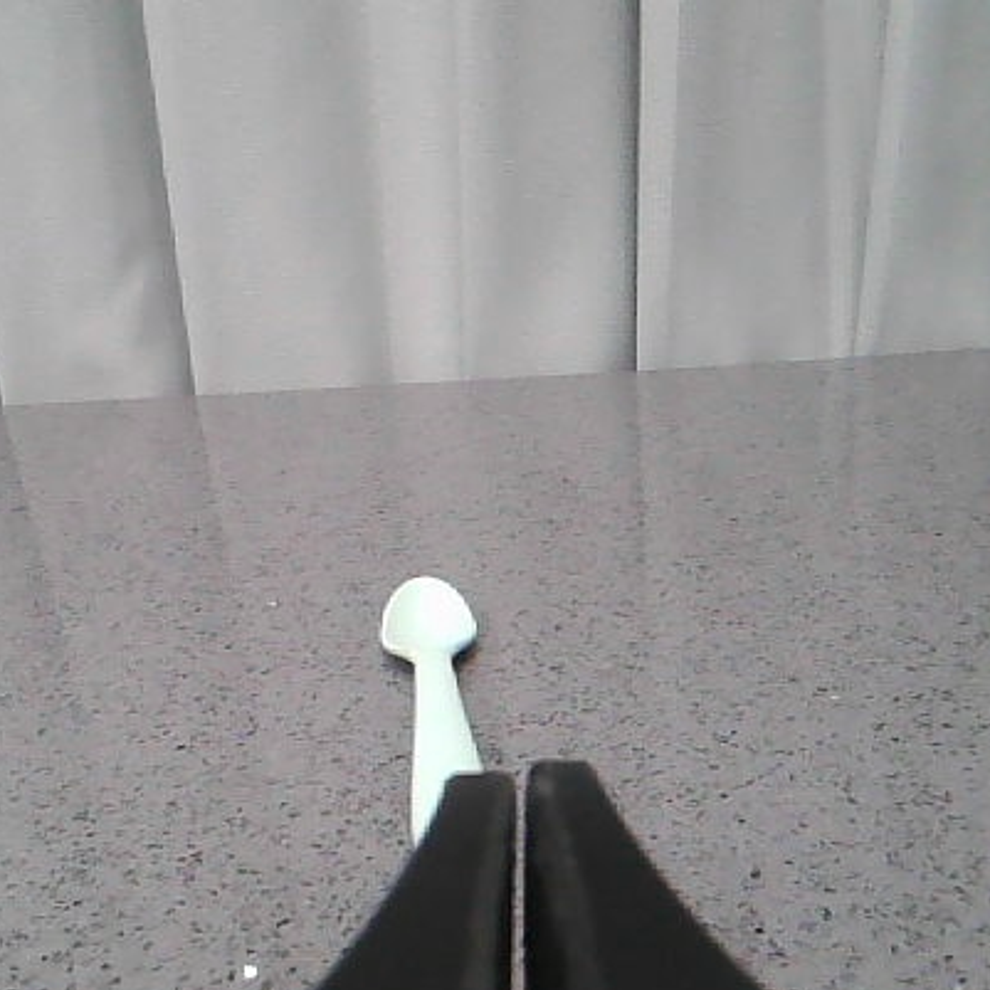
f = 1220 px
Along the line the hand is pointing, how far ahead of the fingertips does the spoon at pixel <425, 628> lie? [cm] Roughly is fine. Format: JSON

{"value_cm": 27}

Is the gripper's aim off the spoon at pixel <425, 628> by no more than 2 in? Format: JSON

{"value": false}

